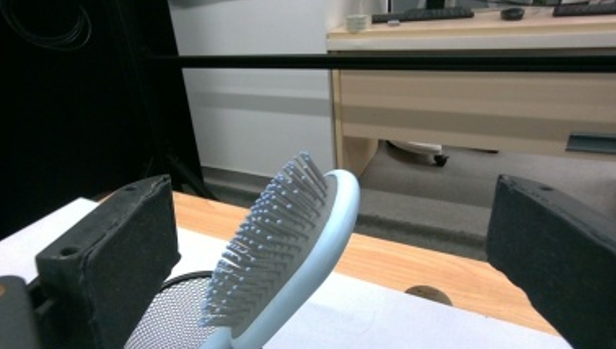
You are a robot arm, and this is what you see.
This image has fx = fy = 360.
- Of the spot at pixel [589, 39] and the spot at pixel [558, 105], which one is farther from the camera?
- the spot at pixel [558, 105]
- So how far away from us is the spot at pixel [13, 105] in this picture? Roughly is fine.
- 117 centimeters
- Figure out whether the spot at pixel [566, 188] or the spot at pixel [12, 62] is nearer the camera.
- the spot at pixel [12, 62]
- Estimate the camera's range to the spot at pixel [501, 154]. Roughly is fine.
- 189 centimeters
- Need depth of the spot at pixel [463, 5] from the camera. Roughly is fine.
- 169 centimeters
- How far is the spot at pixel [589, 39] to the spot at pixel [501, 154]? Roughly is fine.
- 100 centimeters
- distance the spot at pixel [566, 188] and the spot at pixel [558, 105]
Roughly is fine.
- 65 centimeters
